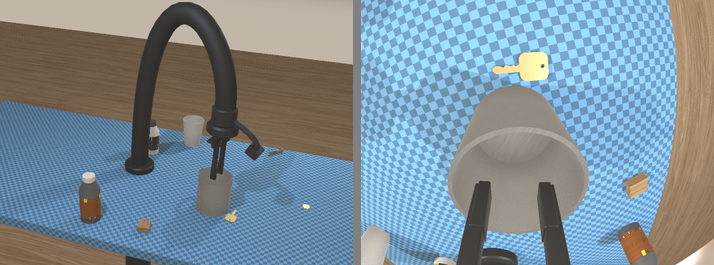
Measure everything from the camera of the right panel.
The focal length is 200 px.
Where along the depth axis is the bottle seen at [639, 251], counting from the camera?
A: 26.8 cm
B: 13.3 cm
A
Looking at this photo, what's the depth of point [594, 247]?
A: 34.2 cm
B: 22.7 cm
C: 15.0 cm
A
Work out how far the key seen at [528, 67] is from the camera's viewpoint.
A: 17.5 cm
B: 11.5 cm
A
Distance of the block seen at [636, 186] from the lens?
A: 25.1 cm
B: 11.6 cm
A
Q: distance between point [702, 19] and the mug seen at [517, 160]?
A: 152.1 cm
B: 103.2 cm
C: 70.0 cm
A
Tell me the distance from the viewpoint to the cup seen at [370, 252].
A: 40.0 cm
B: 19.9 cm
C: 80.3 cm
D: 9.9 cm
B
